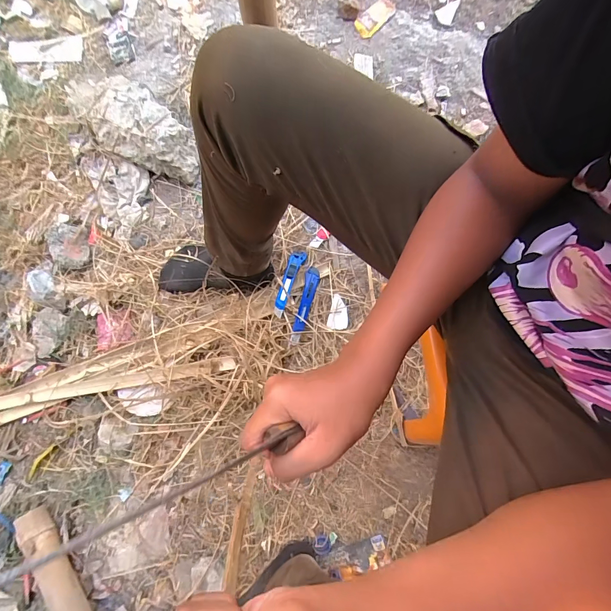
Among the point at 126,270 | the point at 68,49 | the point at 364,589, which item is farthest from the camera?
the point at 68,49

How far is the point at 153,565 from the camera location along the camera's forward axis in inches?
24.33

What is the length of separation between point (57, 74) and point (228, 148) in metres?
0.87

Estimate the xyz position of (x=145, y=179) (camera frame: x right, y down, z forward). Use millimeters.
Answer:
(-372, -293, 792)

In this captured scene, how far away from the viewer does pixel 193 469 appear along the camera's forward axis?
2.109 ft

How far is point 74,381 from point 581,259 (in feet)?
2.66

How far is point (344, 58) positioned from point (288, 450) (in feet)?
3.15

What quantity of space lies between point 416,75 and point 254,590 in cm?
112.4

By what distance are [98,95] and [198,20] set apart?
34.1 cm

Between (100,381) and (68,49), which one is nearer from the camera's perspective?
(100,381)

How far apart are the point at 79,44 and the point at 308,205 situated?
0.96 meters

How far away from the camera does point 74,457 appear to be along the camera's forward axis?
2.140 ft

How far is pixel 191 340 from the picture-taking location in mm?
688

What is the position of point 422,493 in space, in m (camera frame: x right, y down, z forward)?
(0.213, 0.344, 0.623)

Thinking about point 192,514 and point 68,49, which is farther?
point 68,49

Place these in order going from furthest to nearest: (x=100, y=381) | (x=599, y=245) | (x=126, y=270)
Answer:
(x=126, y=270)
(x=100, y=381)
(x=599, y=245)

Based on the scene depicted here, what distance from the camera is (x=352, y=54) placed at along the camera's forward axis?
854 millimetres

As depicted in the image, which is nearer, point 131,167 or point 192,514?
point 192,514

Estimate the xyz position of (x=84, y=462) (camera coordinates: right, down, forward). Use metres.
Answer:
(-0.420, 0.298, 0.649)

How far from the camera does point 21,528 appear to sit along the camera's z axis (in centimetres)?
59.3

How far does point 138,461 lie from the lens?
0.65 m

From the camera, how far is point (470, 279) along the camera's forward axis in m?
0.31

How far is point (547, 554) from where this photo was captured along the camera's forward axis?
22.1 centimetres
